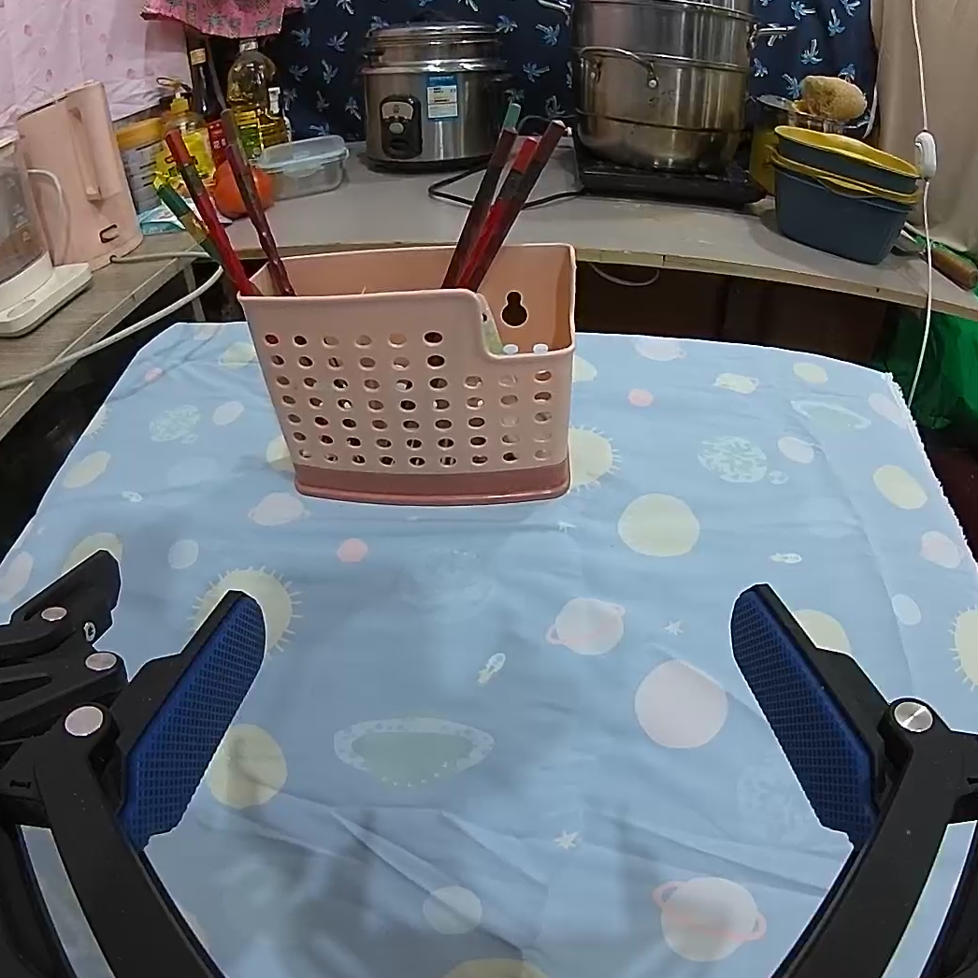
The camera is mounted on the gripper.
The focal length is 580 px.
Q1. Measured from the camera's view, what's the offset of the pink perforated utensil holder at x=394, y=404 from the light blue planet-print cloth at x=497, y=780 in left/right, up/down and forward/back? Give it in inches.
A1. left 2.3, up 6.8, forward 3.8

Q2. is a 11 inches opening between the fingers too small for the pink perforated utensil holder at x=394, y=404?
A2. No

